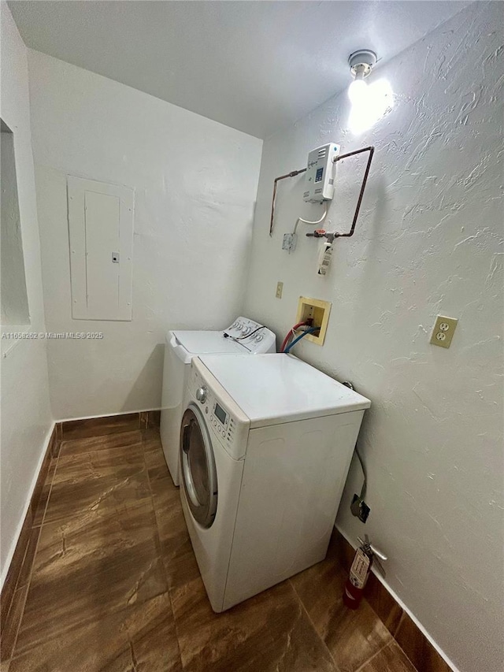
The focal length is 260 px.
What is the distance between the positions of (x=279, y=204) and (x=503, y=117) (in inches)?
45.3

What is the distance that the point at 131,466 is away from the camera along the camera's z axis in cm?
167

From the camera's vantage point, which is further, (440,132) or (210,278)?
(210,278)

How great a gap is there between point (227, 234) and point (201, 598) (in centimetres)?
204

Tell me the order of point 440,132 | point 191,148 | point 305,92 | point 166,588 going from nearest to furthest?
point 440,132, point 166,588, point 305,92, point 191,148

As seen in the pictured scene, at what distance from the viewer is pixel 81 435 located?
1846 mm

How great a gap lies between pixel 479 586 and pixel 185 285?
199 centimetres

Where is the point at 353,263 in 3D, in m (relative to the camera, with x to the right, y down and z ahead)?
(0.48, -0.34, 1.22)

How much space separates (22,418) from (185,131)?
6.08 feet

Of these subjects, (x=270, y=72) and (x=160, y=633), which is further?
(x=270, y=72)

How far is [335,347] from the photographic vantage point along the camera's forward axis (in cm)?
132

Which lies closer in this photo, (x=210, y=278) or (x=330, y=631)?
(x=330, y=631)

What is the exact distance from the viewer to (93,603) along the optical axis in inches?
39.5

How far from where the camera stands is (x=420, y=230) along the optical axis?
0.96m

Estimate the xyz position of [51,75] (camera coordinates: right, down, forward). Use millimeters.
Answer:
(-1020, -1326, 1330)

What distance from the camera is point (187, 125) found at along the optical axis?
1.67 m

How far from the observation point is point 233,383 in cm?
104

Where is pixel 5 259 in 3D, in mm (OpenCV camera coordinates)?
(-1122, -347, 1188)

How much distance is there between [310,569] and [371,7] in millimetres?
2239

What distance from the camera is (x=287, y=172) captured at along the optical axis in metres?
1.68

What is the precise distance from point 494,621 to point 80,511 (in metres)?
1.70

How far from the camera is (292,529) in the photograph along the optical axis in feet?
3.51

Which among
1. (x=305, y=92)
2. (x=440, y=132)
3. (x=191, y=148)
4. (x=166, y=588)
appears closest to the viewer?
(x=440, y=132)
